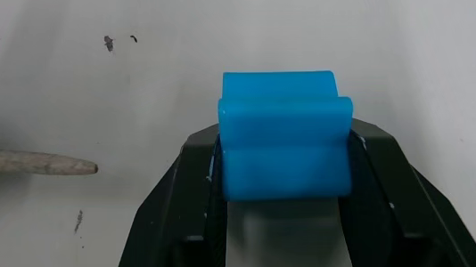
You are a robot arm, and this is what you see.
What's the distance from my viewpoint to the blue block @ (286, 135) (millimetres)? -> 78 mm.
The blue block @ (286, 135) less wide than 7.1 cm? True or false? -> True.
